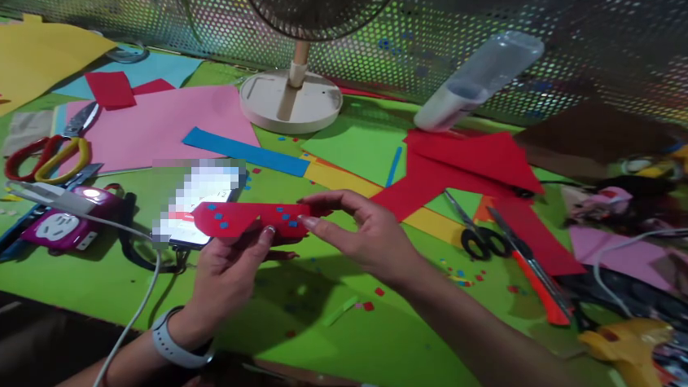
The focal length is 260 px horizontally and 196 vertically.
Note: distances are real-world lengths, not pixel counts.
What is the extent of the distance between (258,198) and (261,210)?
5.13 inches

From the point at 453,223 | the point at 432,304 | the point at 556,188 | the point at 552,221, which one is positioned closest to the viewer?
the point at 432,304

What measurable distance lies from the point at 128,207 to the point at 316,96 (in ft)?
1.26

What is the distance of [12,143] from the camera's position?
28.2 cm

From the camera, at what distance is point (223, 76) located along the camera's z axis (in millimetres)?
464

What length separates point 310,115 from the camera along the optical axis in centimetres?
42.5

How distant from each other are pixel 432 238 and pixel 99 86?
65.7 cm

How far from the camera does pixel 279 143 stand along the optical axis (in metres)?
0.42

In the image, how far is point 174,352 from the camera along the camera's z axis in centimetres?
19.9

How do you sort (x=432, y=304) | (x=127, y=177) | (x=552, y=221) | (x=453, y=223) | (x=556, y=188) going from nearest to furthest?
(x=432, y=304)
(x=127, y=177)
(x=453, y=223)
(x=552, y=221)
(x=556, y=188)

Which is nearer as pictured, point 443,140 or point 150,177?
point 150,177

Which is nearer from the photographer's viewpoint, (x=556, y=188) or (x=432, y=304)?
(x=432, y=304)

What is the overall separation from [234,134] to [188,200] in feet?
0.54

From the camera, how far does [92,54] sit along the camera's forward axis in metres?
0.38

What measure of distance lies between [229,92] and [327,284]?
46.1 centimetres

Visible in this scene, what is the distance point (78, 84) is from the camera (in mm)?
356

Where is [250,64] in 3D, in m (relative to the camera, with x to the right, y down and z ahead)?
(-0.192, -0.362, 0.491)

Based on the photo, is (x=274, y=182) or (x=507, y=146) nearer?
(x=274, y=182)

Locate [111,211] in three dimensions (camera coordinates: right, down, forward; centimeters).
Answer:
(-29.7, 3.3, 27.6)

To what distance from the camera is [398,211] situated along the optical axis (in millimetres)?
414

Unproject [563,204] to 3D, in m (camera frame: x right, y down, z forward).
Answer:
(0.351, 0.020, 0.528)

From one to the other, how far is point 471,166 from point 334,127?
24.5cm

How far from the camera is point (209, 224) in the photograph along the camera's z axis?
20.7cm
